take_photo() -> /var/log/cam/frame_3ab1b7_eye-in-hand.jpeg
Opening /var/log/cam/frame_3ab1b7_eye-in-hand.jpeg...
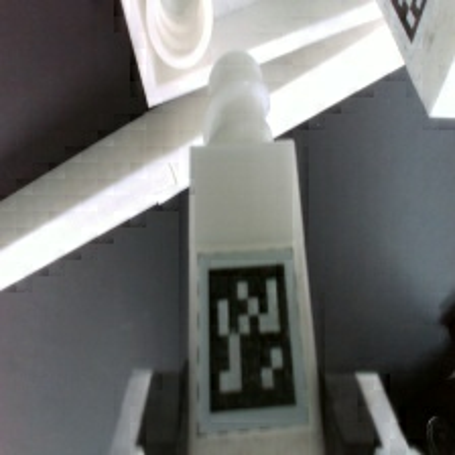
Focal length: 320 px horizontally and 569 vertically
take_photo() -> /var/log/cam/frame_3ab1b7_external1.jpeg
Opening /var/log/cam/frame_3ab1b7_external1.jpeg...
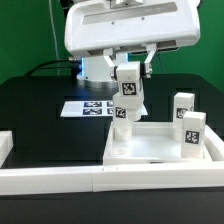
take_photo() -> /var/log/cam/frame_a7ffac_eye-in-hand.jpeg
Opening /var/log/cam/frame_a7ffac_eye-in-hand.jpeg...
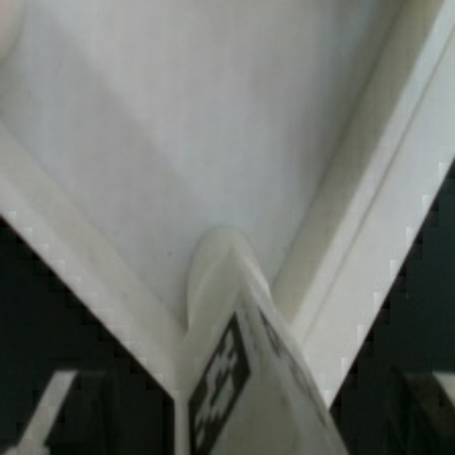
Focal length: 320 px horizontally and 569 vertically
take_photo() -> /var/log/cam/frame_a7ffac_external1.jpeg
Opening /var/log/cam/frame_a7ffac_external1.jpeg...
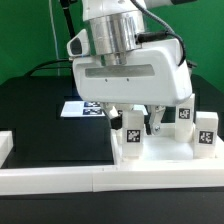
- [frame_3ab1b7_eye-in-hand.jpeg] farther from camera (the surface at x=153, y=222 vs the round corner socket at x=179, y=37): The surface at x=153, y=222
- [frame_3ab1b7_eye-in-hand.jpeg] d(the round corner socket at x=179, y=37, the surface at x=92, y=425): 14 inches
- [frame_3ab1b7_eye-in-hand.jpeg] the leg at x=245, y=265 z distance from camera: 3 inches
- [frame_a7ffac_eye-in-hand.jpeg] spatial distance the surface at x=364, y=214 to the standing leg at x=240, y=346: 3 inches
